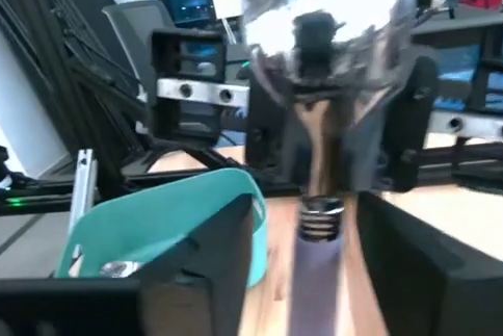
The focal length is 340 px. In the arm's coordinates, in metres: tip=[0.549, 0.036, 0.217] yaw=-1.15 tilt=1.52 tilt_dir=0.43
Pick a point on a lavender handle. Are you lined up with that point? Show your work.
Lavender handle: pixel (316, 254)
Spot straight below the gripper: below the picture
Gap right in the picture ~ 0.001 m
Gap up in the picture ~ -0.015 m, ignoring height (the point only appears above the landing spot because of the viewpoint)
Picture right, in the arm's axes = (cos(yaw), sin(yaw)) = (cos(-1.15), sin(-1.15)) = (0.408, -0.913)
Picture up, in the arm's axes = (-sin(yaw), cos(yaw)) = (0.913, 0.408)
Move = gap right * picture right + gap up * picture up = 0.001 * (0.408, -0.913) + (-0.015) * (0.913, 0.408) = (-0.013, -0.007) m
Target = tip + move = (0.549, 0.036) + (-0.013, -0.007) = (0.536, 0.029) m
Length of the move = sqrt((-0.013)**2 + (-0.007)**2) = 0.015 m
Lined up (within 0.02 m)? 0.015 < 0.02, so yes
